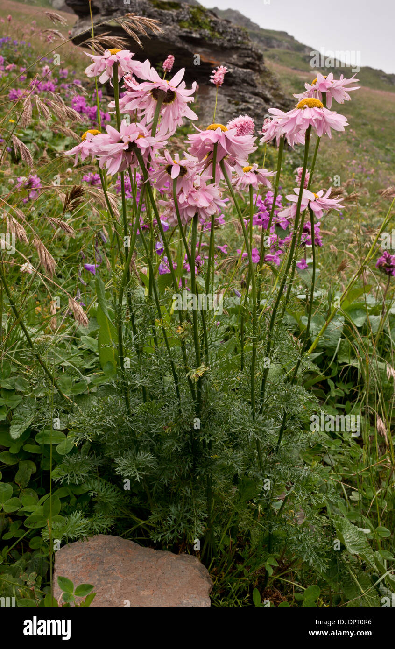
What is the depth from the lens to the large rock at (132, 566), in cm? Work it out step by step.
Opposite edges: (53, 574), (209, 574)
True size across the line of sight ≈ 13.1 cm
Size in the image = 209 - 53 = 156 px
Focal length ≈ 730 px
Depth = focal length × true size / size in the image = 730 × 13.1 / 156 = 61.3 cm
